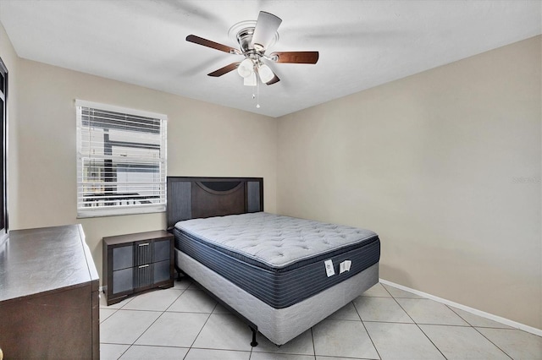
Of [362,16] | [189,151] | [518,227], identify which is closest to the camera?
[362,16]

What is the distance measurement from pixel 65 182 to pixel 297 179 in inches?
124

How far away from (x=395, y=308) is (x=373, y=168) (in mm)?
1629

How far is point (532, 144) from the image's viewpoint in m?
2.08

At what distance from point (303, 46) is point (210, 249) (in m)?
2.10

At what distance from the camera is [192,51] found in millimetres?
2297

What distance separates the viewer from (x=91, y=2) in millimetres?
1667

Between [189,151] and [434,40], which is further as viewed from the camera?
[189,151]

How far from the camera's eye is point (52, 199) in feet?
8.45

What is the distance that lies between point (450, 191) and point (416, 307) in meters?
1.25

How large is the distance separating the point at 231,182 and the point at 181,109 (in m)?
1.32

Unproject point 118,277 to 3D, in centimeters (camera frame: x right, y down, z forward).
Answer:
(-163, 104, 260)

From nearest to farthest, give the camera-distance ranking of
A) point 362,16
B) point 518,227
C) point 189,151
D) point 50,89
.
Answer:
point 362,16
point 518,227
point 50,89
point 189,151

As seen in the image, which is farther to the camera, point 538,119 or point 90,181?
point 90,181

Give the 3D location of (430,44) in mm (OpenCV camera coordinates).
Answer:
(1428, -1216, 2188)

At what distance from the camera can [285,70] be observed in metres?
2.67

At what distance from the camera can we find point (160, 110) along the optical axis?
330 centimetres

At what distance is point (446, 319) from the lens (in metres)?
2.28

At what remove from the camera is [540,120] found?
6.70 feet

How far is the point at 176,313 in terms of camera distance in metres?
2.37

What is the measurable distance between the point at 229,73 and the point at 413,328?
3124 mm

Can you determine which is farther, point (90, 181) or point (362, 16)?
point (90, 181)

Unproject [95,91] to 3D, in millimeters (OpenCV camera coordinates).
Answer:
(-2034, -1024, 2830)
